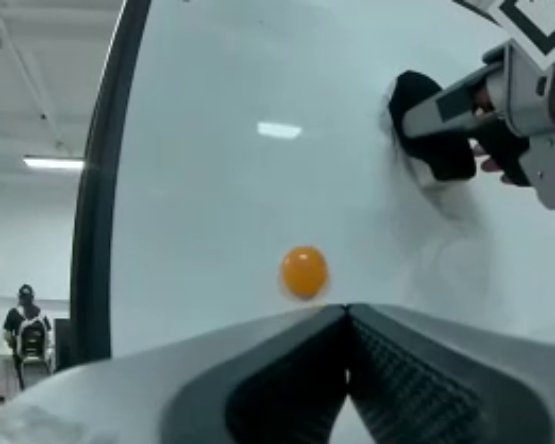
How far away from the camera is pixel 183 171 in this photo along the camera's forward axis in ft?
0.681

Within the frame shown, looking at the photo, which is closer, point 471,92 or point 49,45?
point 471,92

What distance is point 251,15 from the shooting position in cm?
25.9

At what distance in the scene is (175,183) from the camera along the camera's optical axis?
20.4cm

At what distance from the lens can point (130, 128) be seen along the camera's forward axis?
0.662ft

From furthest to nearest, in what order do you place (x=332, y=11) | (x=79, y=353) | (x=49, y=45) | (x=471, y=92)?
(x=49, y=45) → (x=332, y=11) → (x=471, y=92) → (x=79, y=353)

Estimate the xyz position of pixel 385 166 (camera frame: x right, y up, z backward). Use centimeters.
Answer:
(9.4, 4.6, -26.4)

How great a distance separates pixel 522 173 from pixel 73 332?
0.329 meters

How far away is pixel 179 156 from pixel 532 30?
0.820ft

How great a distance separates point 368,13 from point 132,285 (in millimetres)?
368

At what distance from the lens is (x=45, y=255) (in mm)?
3356

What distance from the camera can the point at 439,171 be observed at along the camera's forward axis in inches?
10.07

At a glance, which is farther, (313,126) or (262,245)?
(313,126)

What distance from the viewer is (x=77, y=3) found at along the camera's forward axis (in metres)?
2.346

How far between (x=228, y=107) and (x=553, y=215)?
0.435 m

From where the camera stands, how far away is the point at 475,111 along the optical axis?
204mm

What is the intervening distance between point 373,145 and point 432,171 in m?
0.059

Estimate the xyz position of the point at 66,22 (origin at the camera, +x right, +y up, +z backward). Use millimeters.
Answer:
(-2068, 1716, -2419)

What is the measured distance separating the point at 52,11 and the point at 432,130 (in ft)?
11.546

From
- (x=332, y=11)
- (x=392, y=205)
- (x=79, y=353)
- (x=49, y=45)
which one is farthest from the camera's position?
(x=49, y=45)

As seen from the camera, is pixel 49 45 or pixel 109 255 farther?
pixel 49 45

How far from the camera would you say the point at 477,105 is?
200 mm

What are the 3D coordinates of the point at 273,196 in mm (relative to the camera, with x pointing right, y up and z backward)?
(-3, 17, -224)
